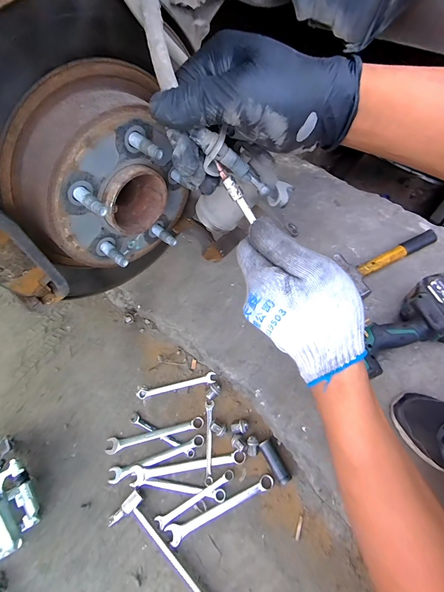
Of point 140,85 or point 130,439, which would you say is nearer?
point 140,85

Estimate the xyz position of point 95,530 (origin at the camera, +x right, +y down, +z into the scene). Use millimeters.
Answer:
(-240, 447, 548)

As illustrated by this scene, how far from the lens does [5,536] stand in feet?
1.604

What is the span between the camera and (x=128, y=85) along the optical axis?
0.257m

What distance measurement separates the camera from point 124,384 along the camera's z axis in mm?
662

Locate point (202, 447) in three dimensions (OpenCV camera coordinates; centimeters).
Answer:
(-4.0, 31.4, 59.6)

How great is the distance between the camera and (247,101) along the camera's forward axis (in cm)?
18.6

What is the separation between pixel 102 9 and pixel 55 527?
75.6cm

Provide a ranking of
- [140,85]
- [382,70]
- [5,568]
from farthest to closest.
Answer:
[5,568]
[140,85]
[382,70]

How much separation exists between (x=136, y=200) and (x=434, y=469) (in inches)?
26.29

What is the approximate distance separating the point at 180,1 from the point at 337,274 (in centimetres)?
46.1

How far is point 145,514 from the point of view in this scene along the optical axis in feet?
1.781

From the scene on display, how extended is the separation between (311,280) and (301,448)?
477mm

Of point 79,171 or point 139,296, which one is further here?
point 139,296

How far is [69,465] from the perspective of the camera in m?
0.570

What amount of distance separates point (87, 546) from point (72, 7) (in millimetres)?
767

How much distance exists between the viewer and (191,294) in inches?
27.34

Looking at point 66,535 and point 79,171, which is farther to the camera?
point 66,535

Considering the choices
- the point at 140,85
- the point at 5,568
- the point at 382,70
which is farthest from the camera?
the point at 5,568

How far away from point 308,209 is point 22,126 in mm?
684

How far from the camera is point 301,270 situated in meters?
0.227

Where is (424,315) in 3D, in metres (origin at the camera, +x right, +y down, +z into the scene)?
(0.391, 0.037, 0.555)

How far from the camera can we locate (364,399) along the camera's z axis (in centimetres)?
22.8
